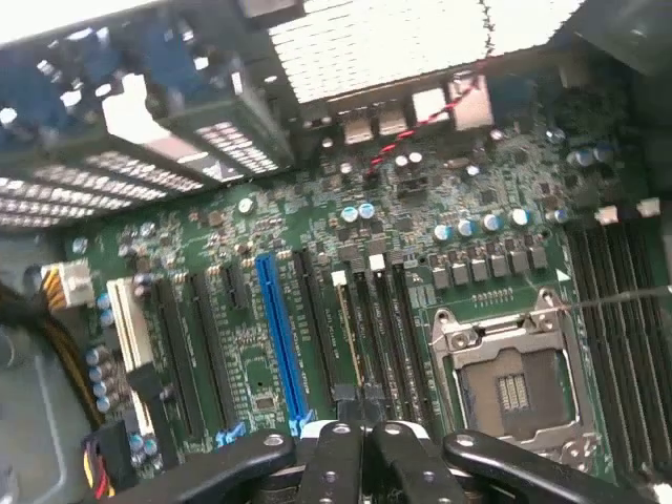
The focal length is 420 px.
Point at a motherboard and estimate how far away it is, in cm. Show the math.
Location: (410, 278)
Opposite edges: (70, 259), (574, 277)
Apparent span = √((574 − 70)² + (277 − 259)²) = 504 px
Physical span ≈ 28.2 cm
Distance = focal length × physical span / apparent span = 420 × 28.2 / 504 = 23.5 cm
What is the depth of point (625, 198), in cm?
21.1
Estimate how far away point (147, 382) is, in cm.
21.6
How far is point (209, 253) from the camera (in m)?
0.23
